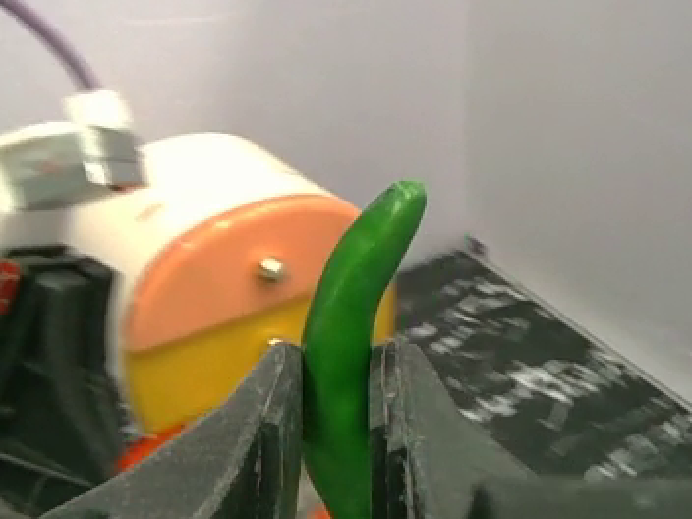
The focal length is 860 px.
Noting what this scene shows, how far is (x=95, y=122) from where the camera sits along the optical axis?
325mm

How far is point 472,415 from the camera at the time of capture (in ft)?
2.558

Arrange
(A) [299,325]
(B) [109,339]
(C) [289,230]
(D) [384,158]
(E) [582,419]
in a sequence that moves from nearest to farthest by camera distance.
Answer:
1. (B) [109,339]
2. (C) [289,230]
3. (A) [299,325]
4. (E) [582,419]
5. (D) [384,158]

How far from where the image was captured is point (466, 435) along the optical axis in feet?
0.319

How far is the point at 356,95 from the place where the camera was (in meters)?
0.914

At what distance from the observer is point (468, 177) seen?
40.64 inches

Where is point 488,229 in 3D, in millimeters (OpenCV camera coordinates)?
(174, -37, 1027)

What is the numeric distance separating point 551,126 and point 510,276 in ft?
0.640

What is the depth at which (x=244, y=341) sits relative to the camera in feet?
2.105

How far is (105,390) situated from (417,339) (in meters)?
0.556

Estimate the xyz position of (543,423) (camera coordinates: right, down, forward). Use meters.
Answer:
(0.179, 0.148, 0.763)

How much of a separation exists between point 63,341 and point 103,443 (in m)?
0.045

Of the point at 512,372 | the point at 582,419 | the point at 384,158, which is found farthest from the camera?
the point at 384,158

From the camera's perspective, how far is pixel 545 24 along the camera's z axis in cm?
83.6

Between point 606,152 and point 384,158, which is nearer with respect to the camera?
point 606,152

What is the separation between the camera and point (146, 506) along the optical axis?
77 mm

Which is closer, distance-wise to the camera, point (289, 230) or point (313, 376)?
point (313, 376)

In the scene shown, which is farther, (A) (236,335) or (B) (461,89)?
(B) (461,89)

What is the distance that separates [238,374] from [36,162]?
0.365 m

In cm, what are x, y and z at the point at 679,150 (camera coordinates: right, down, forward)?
(29.1, -9.5, 72.9)

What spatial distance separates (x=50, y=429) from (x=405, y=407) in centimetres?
26.9

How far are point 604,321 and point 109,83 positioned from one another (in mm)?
538

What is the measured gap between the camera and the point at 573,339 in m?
0.868
